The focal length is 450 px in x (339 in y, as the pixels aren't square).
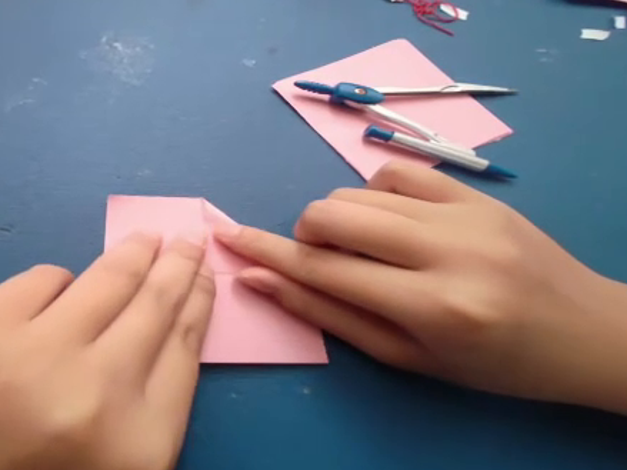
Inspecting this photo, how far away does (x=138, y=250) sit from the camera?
0.144 metres

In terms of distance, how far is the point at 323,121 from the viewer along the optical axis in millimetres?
213

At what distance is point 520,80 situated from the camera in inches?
10.21

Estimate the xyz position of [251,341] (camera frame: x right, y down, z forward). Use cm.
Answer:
(-2.4, 5.1, 17.8)

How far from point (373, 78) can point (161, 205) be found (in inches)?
5.12

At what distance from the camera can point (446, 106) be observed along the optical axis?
0.775 ft

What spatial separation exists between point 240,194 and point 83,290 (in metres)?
0.093

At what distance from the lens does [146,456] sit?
0.100 m

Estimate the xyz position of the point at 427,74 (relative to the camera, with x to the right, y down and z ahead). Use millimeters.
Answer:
(55, -105, 237)

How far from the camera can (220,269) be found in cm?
17.8

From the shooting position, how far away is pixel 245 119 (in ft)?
0.655

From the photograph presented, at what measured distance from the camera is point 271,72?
210mm

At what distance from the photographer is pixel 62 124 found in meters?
0.168

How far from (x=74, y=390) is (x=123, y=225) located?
0.294ft

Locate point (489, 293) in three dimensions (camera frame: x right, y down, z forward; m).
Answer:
(0.042, 0.018, 0.146)
